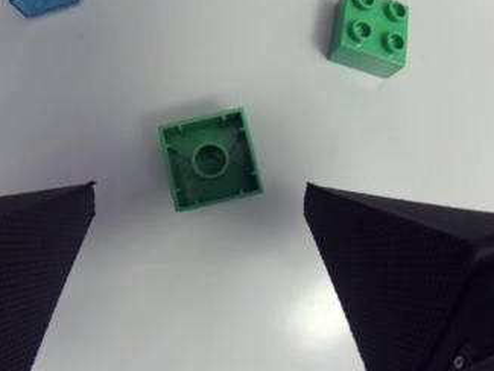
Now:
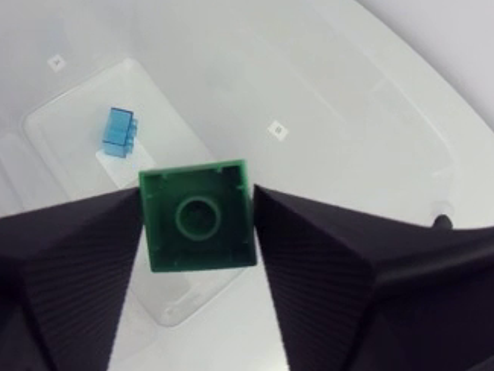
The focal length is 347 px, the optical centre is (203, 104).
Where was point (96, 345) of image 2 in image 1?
on the gripper
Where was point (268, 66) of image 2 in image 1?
out of view
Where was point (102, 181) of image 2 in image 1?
out of view
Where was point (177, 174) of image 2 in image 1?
moved
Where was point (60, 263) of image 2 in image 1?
on the gripper
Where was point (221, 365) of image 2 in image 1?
out of view
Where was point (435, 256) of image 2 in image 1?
on the gripper
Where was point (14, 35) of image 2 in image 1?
out of view
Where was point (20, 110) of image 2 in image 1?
out of view
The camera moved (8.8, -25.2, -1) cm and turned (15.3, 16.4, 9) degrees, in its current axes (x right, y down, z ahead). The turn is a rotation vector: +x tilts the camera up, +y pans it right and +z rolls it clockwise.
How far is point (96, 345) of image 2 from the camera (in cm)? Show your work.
Match in image 1: it moves with the camera, so can't triangulate
Estimated depth ~ 7.7 cm
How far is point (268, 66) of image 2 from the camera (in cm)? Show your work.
Match in image 1: out of view, so can't triangulate
Estimated depth ~ 37.2 cm
